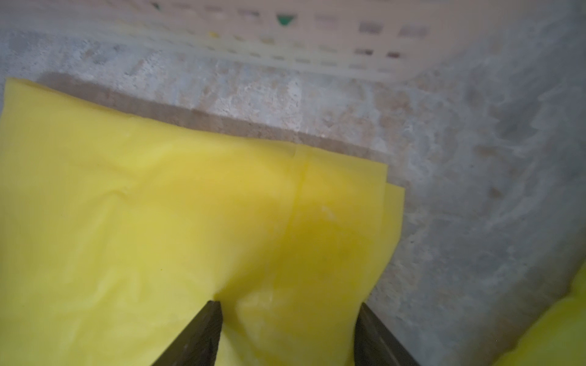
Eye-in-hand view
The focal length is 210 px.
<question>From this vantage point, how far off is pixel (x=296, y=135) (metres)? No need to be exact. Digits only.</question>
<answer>0.10</answer>
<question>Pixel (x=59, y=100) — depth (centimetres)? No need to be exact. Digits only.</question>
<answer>12</answer>
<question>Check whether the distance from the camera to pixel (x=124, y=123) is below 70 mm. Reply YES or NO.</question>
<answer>NO</answer>
